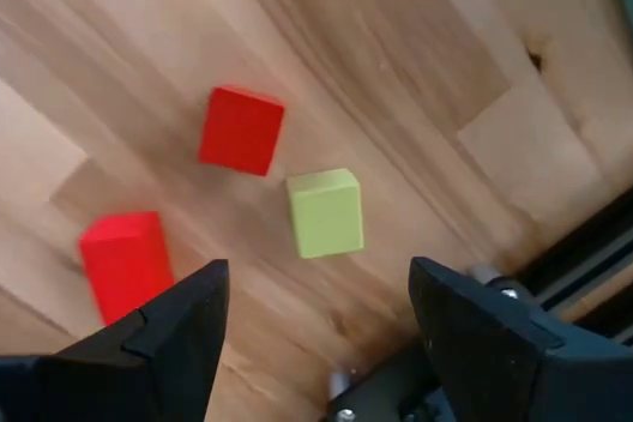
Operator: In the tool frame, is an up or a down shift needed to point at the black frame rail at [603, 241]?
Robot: Move down.
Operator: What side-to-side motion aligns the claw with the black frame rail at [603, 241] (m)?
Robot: It's 0.147m right.
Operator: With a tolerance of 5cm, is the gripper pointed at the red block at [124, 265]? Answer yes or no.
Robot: no
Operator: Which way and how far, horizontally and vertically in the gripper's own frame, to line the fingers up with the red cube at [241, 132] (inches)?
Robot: The gripper should go 1.1in left and 1.2in up.
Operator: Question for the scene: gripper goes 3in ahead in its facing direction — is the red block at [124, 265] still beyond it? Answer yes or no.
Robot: no
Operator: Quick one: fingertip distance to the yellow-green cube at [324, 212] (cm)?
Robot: Roughly 5.5cm.
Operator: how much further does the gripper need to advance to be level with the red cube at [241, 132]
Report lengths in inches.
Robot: Estimated 2.1in.
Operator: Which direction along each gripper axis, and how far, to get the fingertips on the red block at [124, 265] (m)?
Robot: You'd move 0.080m left, 0.026m down and 0.051m forward.
